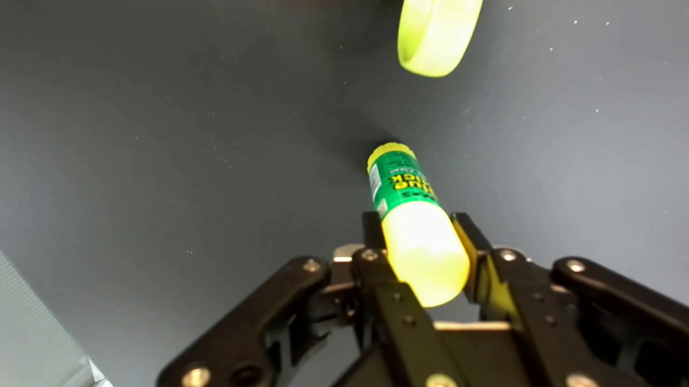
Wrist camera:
For this image, determine the depth of the glue stick at (401, 180).
Options: 18.2 cm | 55.6 cm | 31.8 cm | 97.1 cm
18.2 cm
Let me know the depth of the spot at pixel (184, 35).
Options: 11.3 cm | 3.3 cm | 6.1 cm | 20.8 cm
20.8 cm
How much deeper does the spot at pixel (330, 169) sit in the image than the spot at pixel (266, 356)?
Options: 15.8 cm | 10.3 cm | 6.7 cm
15.8 cm
The spot at pixel (89, 328): how much farther than the spot at pixel (611, 52)?
Options: 3.7 cm | 6.8 cm
6.8 cm
